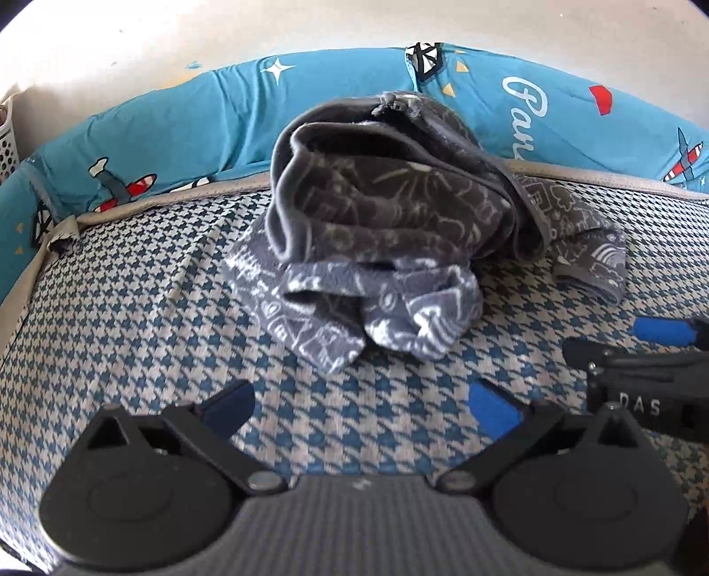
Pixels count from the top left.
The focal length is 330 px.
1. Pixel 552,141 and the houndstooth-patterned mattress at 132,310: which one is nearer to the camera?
The houndstooth-patterned mattress at 132,310.
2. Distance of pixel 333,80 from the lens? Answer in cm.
Approx. 37.3cm.
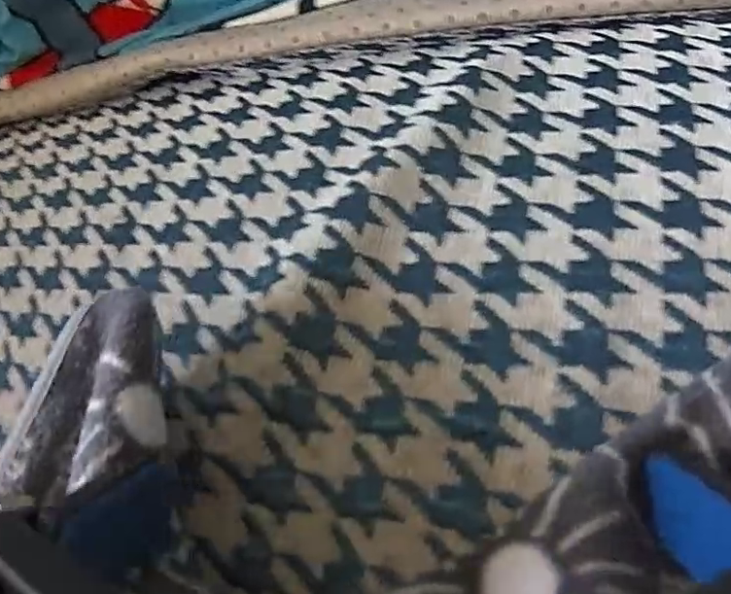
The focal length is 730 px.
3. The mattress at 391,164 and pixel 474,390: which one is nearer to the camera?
Pixel 474,390.
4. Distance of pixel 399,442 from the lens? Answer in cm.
Approx. 16.7cm.
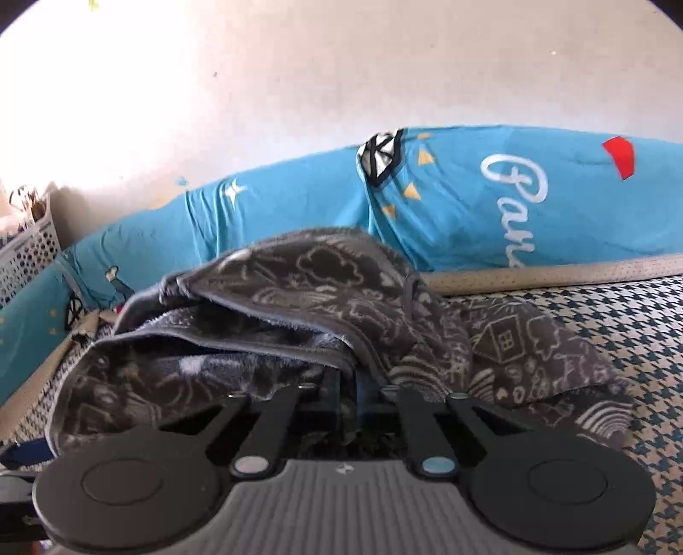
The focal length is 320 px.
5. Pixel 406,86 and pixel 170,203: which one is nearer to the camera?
Pixel 406,86.
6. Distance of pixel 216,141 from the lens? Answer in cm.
Approx. 44.3cm.
